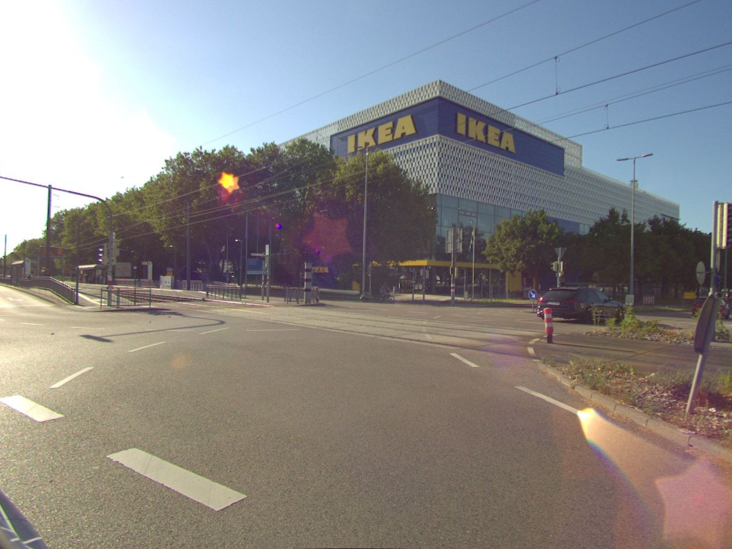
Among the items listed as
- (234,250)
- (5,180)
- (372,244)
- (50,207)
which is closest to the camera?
(5,180)

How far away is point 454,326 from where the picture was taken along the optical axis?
15.3m

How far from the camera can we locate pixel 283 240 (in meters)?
58.1

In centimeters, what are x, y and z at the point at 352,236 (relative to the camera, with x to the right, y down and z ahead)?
(-142, -399, 4893)

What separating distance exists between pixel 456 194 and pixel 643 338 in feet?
205

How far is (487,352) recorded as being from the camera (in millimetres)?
9614

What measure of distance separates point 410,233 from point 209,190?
30.1 m

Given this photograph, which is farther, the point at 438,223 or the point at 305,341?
the point at 438,223

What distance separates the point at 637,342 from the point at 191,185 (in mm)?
63545

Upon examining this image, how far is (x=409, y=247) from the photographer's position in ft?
175

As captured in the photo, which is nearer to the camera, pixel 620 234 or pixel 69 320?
pixel 69 320

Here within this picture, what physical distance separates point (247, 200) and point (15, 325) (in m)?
50.5

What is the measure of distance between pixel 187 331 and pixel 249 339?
10.0 feet

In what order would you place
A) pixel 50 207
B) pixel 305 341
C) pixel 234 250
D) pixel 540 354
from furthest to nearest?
pixel 234 250, pixel 50 207, pixel 305 341, pixel 540 354

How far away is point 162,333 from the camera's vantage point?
12695 mm

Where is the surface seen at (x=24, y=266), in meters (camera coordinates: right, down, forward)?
(-35.79, -0.83, 47.17)

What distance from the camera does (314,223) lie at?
59208 mm

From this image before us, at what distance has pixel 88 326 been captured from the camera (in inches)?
586

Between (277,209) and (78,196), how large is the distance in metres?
36.6

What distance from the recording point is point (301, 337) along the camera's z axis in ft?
39.4

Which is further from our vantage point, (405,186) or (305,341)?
(405,186)

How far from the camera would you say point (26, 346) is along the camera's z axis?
1044cm

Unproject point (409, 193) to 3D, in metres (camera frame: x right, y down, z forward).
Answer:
(4.89, -8.92, 51.89)
